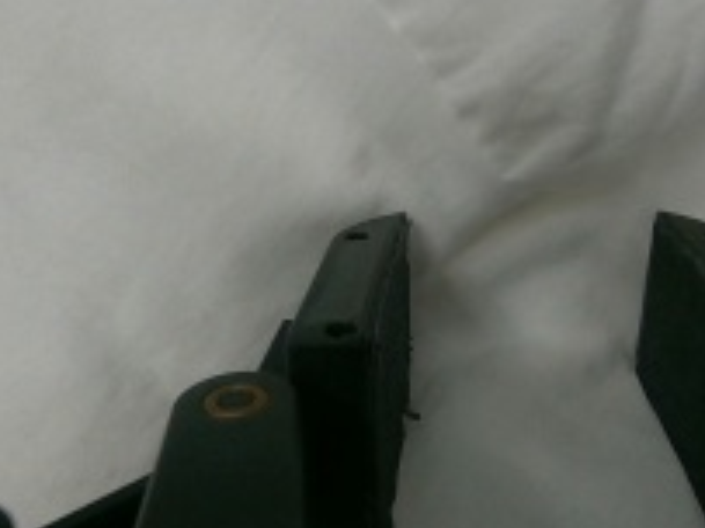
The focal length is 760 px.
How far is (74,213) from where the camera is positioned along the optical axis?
0.15 m

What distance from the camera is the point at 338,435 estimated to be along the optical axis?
8.3 centimetres

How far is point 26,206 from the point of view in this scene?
0.15 meters

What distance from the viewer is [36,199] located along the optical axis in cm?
15.1

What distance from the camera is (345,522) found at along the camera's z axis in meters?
0.09

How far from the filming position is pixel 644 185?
0.14 m

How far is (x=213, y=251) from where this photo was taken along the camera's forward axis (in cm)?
14.9

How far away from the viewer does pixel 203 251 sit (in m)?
0.15
